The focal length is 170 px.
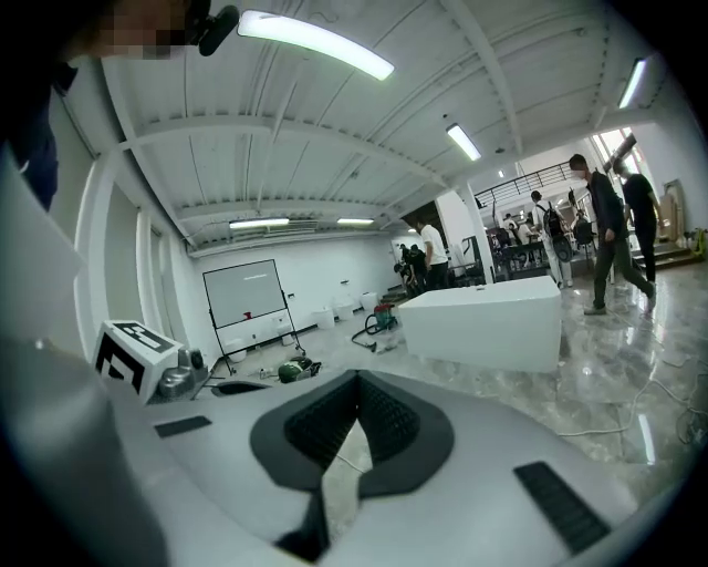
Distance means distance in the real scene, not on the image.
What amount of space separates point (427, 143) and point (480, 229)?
2.356 meters

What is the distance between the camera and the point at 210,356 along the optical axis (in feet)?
8.631

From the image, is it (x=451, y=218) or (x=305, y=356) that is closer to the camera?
(x=305, y=356)

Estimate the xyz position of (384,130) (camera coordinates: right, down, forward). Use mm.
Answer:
(369, -2213, 1871)

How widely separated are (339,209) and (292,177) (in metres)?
1.397

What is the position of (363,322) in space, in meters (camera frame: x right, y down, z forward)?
(0.119, 0.883, 3.951)

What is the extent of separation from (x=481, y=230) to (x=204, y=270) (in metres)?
6.677

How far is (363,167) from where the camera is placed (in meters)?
2.678

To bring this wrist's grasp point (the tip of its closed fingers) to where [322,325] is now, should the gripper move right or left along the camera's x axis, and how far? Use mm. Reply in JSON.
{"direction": "left", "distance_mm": 915}

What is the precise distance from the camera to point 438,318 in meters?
1.475

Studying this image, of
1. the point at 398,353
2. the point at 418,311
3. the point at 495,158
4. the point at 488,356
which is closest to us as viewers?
the point at 488,356

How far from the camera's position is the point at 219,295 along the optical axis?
220.2cm

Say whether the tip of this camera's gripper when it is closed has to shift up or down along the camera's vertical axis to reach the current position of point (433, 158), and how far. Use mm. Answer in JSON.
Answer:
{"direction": "up", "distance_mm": 2560}

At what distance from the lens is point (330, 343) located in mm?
2998

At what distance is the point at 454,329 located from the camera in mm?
1371

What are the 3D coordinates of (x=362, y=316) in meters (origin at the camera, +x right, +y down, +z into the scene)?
(0.111, 0.866, 4.735)

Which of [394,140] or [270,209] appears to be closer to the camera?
[394,140]

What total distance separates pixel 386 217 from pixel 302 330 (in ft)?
13.766

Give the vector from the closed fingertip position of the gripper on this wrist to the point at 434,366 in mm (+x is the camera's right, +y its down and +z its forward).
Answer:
(755, 739, 1383)

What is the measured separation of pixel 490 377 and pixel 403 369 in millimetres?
831

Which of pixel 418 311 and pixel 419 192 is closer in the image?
pixel 418 311

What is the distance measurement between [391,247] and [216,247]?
568.8 cm

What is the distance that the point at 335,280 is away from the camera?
5.083m

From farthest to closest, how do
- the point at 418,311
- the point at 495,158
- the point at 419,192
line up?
the point at 419,192, the point at 495,158, the point at 418,311

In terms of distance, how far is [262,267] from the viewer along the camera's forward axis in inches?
104.55

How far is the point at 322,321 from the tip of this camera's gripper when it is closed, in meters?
4.262

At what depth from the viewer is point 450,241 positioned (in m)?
4.309
